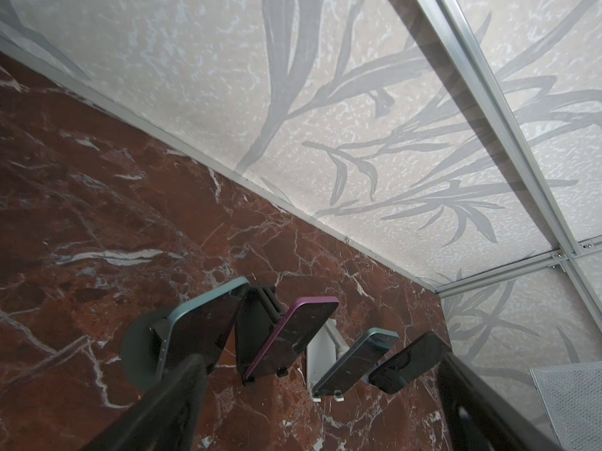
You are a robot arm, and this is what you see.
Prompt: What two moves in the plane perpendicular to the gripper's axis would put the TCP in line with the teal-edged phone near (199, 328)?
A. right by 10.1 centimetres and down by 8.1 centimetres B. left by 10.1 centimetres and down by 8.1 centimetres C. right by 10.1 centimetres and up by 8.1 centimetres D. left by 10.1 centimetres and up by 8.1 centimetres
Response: B

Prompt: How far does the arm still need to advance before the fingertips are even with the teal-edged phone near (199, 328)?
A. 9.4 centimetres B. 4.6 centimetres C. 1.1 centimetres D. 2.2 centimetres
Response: A

